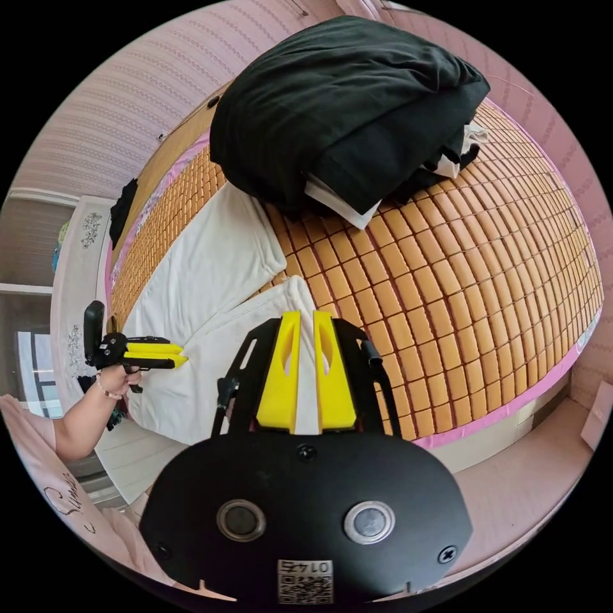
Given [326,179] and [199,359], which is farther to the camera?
[199,359]

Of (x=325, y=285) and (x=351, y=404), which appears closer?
(x=351, y=404)

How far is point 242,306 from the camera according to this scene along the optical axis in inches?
10.22

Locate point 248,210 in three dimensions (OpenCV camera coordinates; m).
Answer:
(-0.102, -0.175, 0.263)

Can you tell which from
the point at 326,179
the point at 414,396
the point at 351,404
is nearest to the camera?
the point at 351,404

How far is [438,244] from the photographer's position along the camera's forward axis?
165mm

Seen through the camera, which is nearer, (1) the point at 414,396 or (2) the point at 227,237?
(1) the point at 414,396

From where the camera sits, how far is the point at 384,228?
0.623ft

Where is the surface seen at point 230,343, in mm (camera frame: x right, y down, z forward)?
(-123, 47, 264)

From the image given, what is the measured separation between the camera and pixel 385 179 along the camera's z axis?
4.71 inches

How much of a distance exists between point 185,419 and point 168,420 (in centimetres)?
13.2

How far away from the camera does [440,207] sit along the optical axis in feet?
0.526

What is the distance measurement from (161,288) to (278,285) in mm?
376

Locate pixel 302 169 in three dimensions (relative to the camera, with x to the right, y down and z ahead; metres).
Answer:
(-0.005, -0.125, 0.126)

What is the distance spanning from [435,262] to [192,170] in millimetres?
680

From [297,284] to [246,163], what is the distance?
0.539ft

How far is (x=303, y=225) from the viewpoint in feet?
0.760

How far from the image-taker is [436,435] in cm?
16.1

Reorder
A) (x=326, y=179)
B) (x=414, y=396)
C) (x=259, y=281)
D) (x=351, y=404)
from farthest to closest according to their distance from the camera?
(x=259, y=281) → (x=414, y=396) → (x=326, y=179) → (x=351, y=404)

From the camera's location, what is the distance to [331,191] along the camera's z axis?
174mm

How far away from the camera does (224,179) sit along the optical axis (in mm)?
314

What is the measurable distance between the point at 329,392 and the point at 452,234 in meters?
0.223
